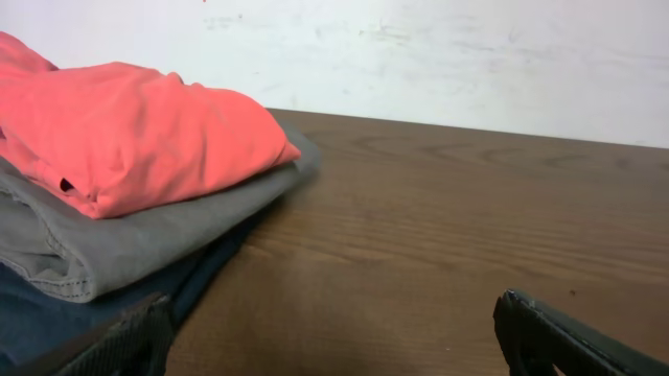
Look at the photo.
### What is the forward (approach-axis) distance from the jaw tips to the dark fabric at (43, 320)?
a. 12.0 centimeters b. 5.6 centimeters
b. 5.6 centimeters

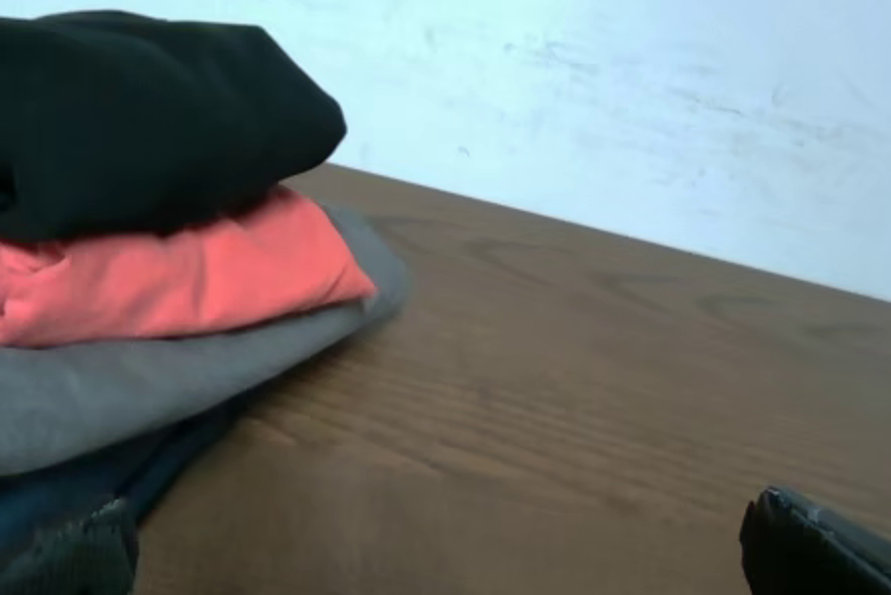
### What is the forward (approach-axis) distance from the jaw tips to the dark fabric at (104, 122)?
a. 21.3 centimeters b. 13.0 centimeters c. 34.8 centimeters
b. 13.0 centimeters

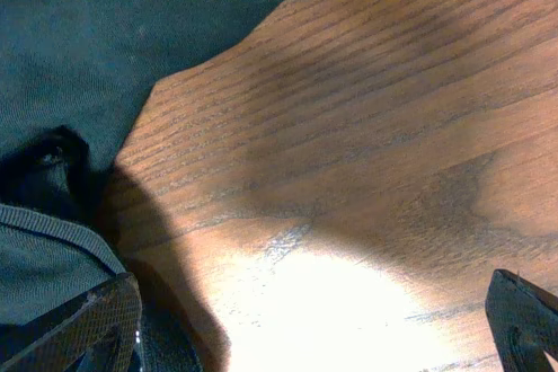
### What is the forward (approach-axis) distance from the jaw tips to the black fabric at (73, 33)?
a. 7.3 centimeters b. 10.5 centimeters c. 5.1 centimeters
b. 10.5 centimeters

